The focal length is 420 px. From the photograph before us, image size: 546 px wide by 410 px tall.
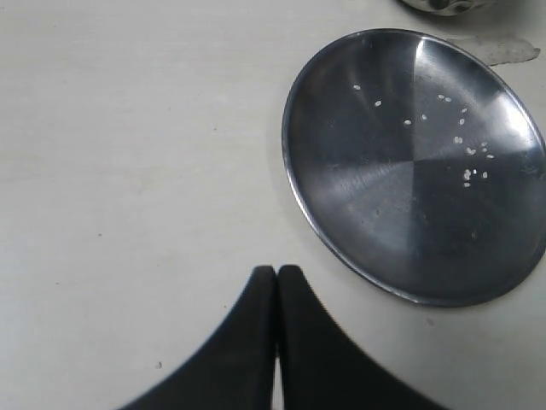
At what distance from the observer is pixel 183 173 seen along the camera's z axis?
258 millimetres

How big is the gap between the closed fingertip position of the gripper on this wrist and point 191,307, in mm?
124

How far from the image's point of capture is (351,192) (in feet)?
0.916

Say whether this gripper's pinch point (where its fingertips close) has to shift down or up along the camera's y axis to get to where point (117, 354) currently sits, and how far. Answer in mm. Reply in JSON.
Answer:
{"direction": "down", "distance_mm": 53}

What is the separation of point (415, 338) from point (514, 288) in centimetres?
7.5

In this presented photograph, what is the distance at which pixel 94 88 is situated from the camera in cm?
26.4

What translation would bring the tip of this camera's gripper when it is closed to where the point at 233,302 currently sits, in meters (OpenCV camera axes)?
(-0.023, 0.034, 0.117)

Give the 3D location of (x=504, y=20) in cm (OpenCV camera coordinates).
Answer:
(21.3, -15.2, 38.9)

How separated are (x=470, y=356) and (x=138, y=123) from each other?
25.0 centimetres

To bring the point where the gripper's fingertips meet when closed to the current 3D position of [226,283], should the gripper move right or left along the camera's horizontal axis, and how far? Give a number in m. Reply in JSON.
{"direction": "left", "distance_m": 0.027}

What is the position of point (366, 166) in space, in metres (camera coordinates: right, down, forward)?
(0.066, -0.014, 0.290)

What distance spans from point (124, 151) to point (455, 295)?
0.221 meters

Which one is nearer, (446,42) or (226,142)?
(226,142)

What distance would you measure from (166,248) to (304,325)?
0.168 meters

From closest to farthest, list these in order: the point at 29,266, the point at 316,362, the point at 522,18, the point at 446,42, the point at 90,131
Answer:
the point at 316,362 < the point at 29,266 < the point at 90,131 < the point at 446,42 < the point at 522,18

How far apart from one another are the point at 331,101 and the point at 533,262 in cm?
17.3

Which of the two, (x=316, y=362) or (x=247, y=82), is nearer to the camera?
(x=316, y=362)

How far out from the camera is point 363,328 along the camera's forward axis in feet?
0.820

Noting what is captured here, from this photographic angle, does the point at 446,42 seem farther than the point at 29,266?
Yes

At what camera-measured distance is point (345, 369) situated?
69 mm

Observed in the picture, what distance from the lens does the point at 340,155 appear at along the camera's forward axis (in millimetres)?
288

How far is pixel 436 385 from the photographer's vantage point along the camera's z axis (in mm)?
248

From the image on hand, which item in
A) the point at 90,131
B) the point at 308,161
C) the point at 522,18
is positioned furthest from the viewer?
the point at 522,18

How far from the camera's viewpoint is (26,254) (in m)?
0.220

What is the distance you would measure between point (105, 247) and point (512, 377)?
25.6 cm

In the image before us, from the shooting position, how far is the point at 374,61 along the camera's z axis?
1.046 feet

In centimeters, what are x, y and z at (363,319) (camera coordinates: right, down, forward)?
(5.5, 8.0, 25.2)
